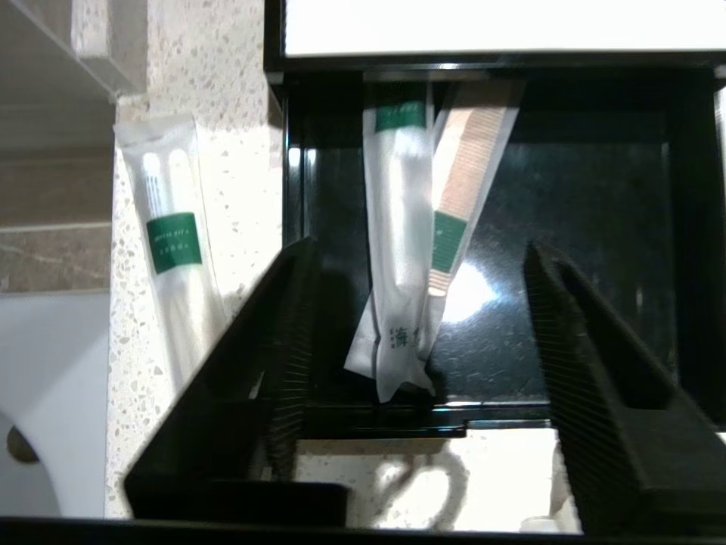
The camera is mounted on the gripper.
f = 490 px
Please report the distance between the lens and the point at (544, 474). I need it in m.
0.247 m.
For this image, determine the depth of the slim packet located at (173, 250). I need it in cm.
25.9 cm.
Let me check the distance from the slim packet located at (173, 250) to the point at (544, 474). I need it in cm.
22.4 cm.
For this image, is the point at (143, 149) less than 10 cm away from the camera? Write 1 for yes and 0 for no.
0
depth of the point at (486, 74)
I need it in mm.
223 mm.
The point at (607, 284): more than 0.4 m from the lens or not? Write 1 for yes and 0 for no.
0
